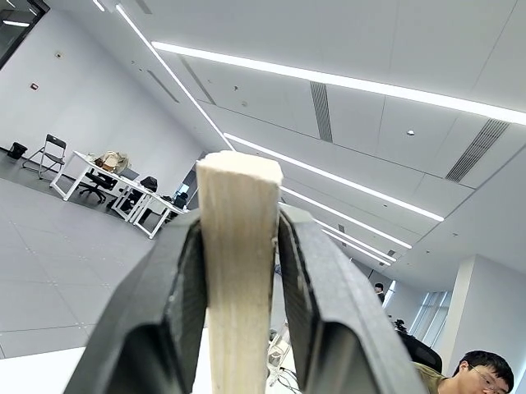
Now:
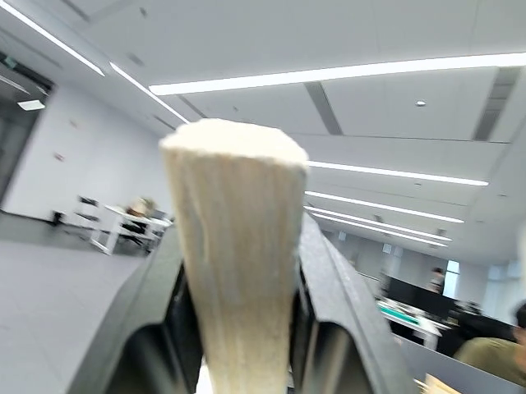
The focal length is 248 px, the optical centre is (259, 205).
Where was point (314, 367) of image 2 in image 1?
on the gripper
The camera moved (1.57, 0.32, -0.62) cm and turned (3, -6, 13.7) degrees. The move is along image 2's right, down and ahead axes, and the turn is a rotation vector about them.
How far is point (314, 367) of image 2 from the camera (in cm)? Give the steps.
Match in image 1: it moves with the camera, so can't triangulate
Depth ≈ 6.0 cm
